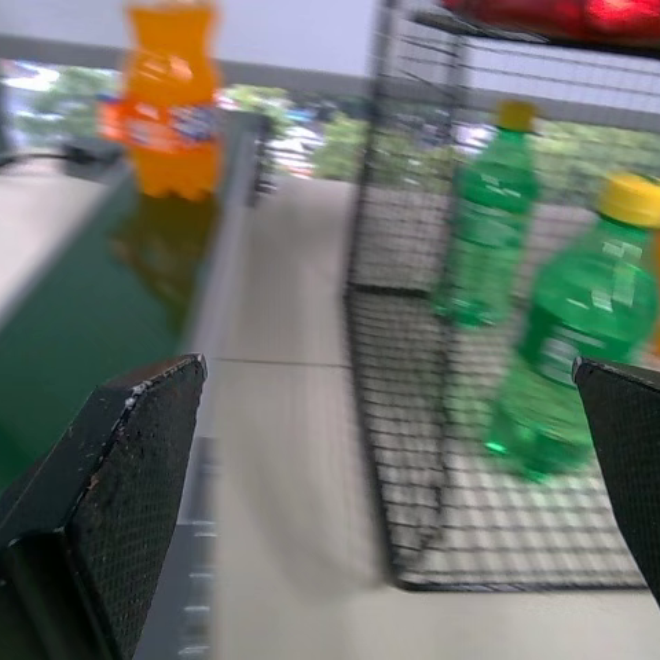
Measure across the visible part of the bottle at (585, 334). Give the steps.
Physical size ≈ 15.8 cm
Edges: (537, 481), (638, 177)
Size in pixels = √((638 - 537)² + (481 - 177)²) = 320 px
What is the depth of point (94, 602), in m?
0.060
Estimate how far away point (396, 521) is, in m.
0.247
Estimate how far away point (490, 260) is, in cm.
38.6
